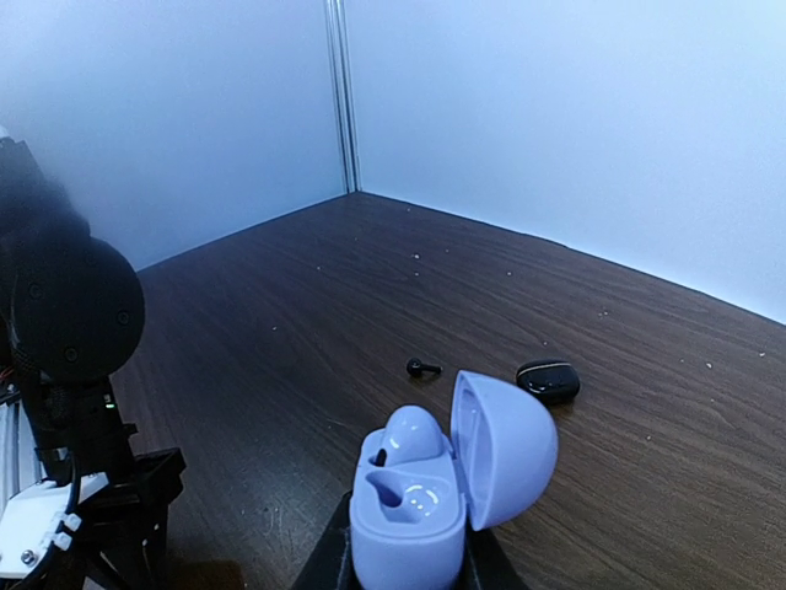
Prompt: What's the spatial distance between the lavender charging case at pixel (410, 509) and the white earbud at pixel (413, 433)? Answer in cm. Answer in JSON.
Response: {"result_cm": 1.8}

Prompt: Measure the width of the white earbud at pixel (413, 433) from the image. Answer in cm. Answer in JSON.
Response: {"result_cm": 1.3}

